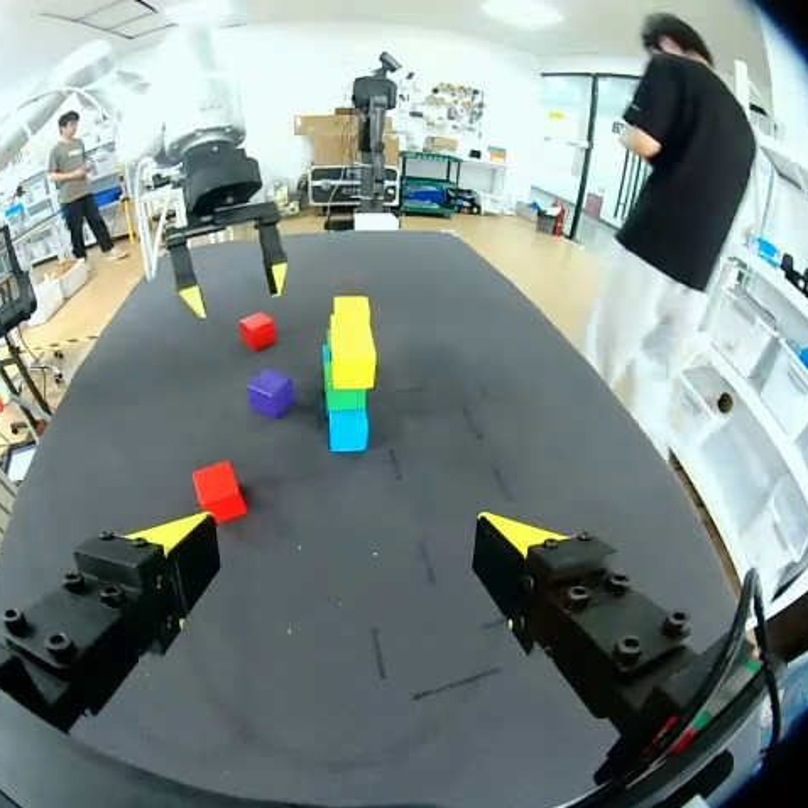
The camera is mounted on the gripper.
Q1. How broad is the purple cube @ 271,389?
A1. That'd be about 42 millimeters.

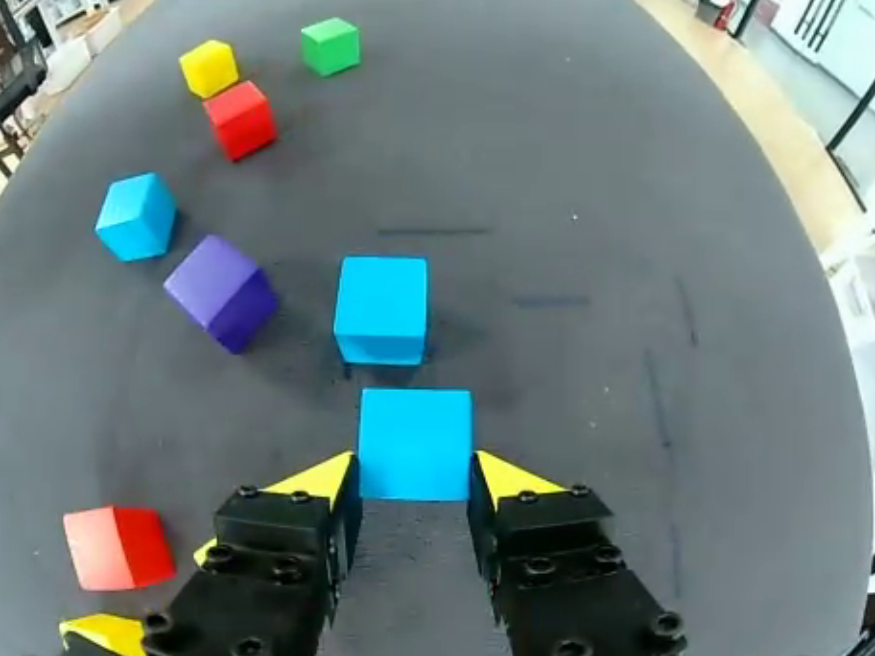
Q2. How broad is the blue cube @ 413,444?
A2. That'd be about 29 millimeters.

